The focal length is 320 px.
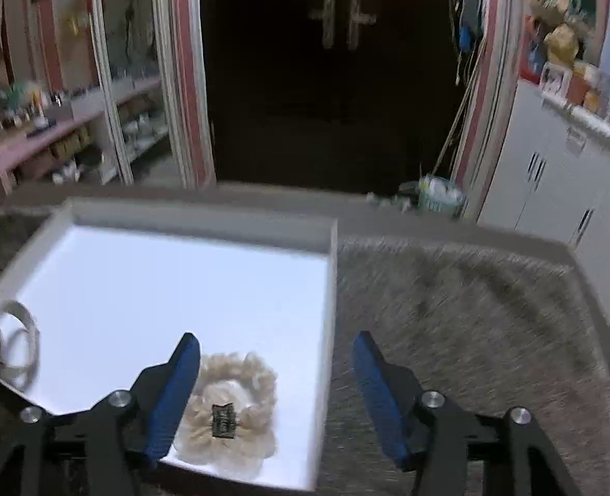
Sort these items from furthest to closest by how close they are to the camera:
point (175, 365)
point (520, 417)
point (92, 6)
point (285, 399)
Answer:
1. point (92, 6)
2. point (285, 399)
3. point (175, 365)
4. point (520, 417)

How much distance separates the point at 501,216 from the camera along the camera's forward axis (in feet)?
4.263

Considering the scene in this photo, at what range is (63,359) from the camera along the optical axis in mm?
206

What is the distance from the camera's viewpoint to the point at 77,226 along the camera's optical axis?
339 millimetres

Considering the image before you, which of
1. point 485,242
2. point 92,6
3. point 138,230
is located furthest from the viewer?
point 92,6

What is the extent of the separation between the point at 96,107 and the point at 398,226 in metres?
1.602

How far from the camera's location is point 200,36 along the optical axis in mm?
1364

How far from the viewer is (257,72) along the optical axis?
1519mm

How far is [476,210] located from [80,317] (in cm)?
172.4

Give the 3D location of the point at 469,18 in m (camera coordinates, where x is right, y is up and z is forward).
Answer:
(0.856, 1.136, 1.138)

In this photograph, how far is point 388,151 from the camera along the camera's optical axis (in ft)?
5.643

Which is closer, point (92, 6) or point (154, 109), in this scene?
point (92, 6)

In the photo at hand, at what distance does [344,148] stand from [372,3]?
2.771ft

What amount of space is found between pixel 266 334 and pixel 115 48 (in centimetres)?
181.4

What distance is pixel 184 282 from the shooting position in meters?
0.288

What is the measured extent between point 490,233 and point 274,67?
149.2 centimetres

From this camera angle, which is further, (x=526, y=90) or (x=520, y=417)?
(x=526, y=90)

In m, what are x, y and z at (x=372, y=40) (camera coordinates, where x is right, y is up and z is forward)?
(0.362, 1.035, 1.336)

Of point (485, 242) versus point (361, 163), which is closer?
point (485, 242)

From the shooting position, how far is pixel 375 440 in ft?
0.629

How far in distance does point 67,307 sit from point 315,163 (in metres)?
1.709

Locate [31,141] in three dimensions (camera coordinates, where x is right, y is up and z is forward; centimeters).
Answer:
(-117.8, 48.1, 95.6)

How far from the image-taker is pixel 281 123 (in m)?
1.701
